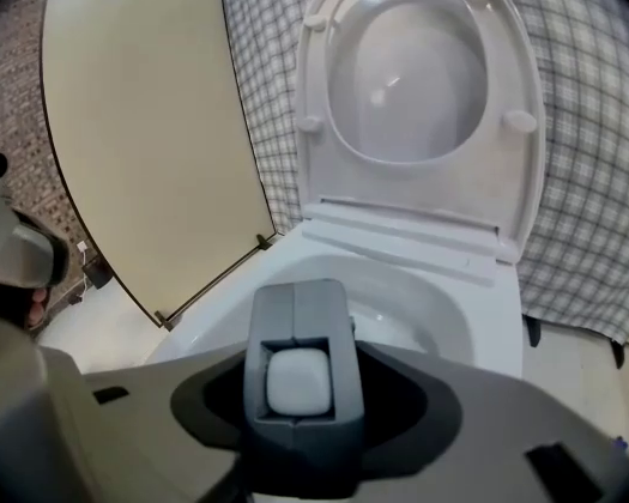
Is the gap between the camera and point 446,218 smaller than 400 millimeters? True or false?
Answer: True.
How far does the camera sit from point 385,316? [mm] Roughly is fine.
Answer: 299
Please tell me the depth of point 194,150 as seen from the camera. [mm] Roughly is fine.
Answer: 677
How far into the scene is point 356,165, counting from the camera? [mm] Roughly is fine.
Answer: 266
How far is point 159,328 from where the picture was taken? [mm] Roughly is fine.
Answer: 661
So how far away from us is point 338,295 in this picture? [mm] Roughly is fine.
Answer: 86
Measure the straight-line distance from point 194,150 to point 364,297. [mm] Roughly is fine.
Answer: 920
